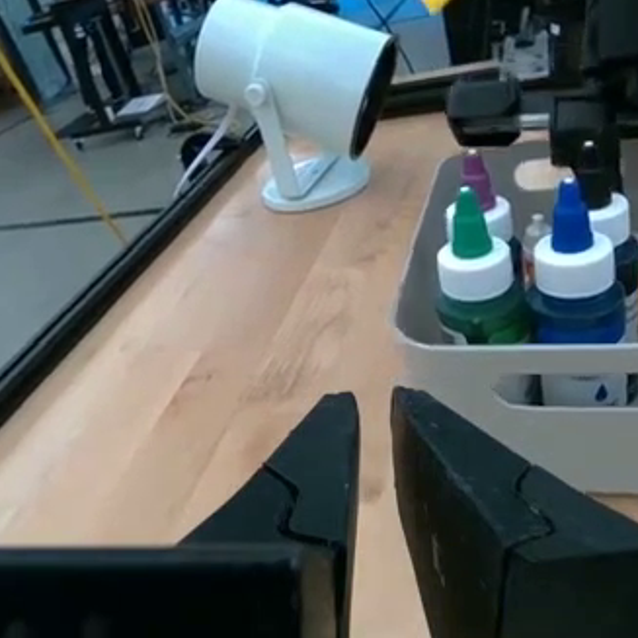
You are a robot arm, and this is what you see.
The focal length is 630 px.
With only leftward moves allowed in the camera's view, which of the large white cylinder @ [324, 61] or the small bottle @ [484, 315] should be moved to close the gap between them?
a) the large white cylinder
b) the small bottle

b) the small bottle

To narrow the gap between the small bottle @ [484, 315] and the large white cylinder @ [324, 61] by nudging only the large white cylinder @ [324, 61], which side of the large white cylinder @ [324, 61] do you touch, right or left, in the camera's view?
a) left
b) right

a) left

